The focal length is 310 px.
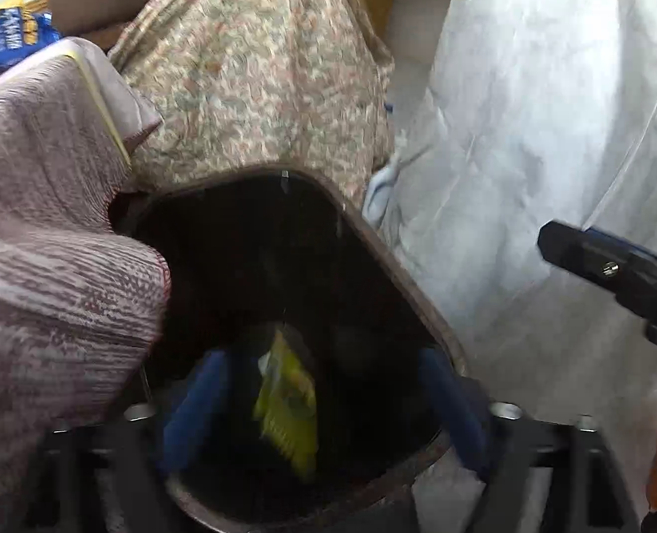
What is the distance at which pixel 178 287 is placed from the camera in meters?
0.311

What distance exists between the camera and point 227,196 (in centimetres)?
29.2

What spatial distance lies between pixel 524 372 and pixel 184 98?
654 mm

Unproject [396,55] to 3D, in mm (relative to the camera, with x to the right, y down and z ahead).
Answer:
(217, -670, 781)

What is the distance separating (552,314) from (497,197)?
141mm

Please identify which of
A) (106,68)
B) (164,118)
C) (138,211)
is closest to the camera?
(106,68)

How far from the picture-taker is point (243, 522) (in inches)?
4.36

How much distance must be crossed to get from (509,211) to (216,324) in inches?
16.35

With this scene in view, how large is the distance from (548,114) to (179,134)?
564 millimetres

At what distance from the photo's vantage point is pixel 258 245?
0.356 metres

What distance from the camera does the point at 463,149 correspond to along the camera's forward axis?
1.058 ft

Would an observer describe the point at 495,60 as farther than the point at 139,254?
Yes

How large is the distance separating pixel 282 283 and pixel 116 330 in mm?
350

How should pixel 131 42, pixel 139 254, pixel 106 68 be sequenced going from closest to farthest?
pixel 139 254 < pixel 106 68 < pixel 131 42

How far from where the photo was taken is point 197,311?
1.193ft

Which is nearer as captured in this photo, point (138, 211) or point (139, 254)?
point (139, 254)

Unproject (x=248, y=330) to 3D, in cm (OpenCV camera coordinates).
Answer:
(-13.2, 10.6, 48.4)

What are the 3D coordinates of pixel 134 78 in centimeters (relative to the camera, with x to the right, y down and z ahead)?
(-33.5, -33.0, 37.6)

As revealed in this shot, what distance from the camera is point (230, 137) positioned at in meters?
0.526

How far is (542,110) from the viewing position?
8.49 inches

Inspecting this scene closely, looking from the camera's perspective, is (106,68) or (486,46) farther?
(486,46)

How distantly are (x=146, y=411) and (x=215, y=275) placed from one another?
0.306 m

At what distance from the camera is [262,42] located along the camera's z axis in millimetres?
403
